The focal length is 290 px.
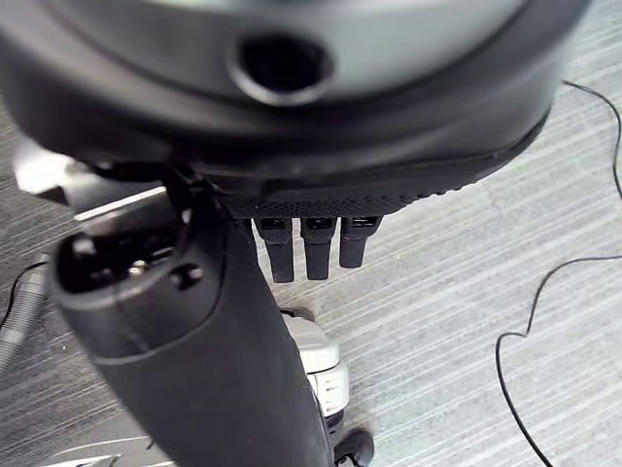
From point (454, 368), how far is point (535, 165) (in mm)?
499

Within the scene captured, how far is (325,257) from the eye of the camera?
18.0 cm

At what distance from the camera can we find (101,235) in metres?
0.055

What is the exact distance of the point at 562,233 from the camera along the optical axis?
66.1cm

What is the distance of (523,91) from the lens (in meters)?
0.054

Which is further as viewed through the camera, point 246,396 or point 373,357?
point 373,357

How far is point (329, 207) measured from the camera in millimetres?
86

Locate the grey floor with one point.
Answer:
(485, 234)

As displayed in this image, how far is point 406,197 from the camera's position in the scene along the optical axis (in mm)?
83

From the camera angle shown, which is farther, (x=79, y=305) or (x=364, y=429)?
(x=364, y=429)

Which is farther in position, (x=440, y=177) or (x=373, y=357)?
(x=373, y=357)

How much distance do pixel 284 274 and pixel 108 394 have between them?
2.240 ft

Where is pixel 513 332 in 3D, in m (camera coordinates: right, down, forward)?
(0.458, 0.197, 0.653)

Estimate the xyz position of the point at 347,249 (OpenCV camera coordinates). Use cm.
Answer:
(2.2, 0.3, 17.0)

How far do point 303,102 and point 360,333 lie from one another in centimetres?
66.5

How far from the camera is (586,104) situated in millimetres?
674

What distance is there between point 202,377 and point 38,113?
0.055 m

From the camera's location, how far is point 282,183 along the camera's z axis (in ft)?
0.222
